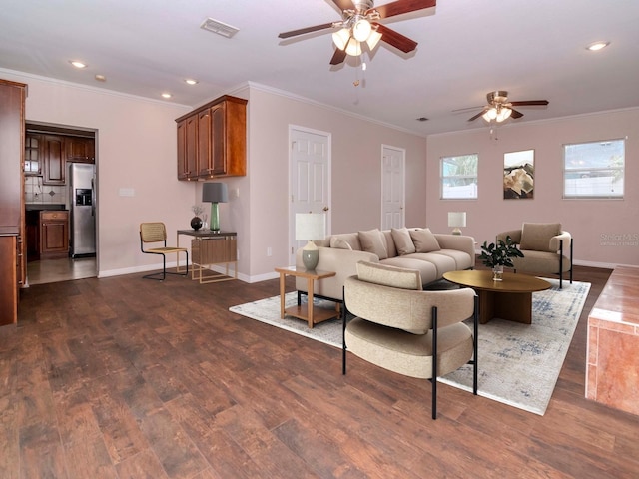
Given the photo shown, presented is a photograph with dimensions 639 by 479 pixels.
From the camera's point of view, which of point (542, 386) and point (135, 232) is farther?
point (135, 232)

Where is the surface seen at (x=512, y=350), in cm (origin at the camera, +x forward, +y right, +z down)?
(274, 146, 84)

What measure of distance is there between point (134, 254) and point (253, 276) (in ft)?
6.96

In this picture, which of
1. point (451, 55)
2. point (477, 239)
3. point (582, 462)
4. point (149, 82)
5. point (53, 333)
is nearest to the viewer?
point (582, 462)

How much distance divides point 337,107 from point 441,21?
3.03 metres

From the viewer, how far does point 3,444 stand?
5.46 ft

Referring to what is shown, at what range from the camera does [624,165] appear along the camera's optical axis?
20.2ft

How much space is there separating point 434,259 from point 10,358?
4086 millimetres

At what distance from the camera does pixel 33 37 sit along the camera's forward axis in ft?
11.9

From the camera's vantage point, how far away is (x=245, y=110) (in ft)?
16.8

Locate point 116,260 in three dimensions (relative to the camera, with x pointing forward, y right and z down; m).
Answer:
(5.63, -3.17, 0.33)

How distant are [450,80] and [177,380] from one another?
4739 mm

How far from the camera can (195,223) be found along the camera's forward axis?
5535 mm

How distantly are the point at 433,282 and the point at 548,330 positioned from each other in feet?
4.74

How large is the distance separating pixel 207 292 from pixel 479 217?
5978mm

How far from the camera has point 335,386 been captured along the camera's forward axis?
87.4 inches

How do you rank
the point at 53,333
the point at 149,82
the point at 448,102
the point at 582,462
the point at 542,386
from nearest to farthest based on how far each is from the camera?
1. the point at 582,462
2. the point at 542,386
3. the point at 53,333
4. the point at 149,82
5. the point at 448,102

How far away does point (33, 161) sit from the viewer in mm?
7090

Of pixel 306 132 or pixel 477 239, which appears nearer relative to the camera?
pixel 306 132

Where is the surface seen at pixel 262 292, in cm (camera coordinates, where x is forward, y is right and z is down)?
(459, -73, 68)

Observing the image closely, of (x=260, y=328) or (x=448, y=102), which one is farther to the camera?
(x=448, y=102)

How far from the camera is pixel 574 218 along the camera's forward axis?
668cm

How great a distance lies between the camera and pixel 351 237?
4.09m
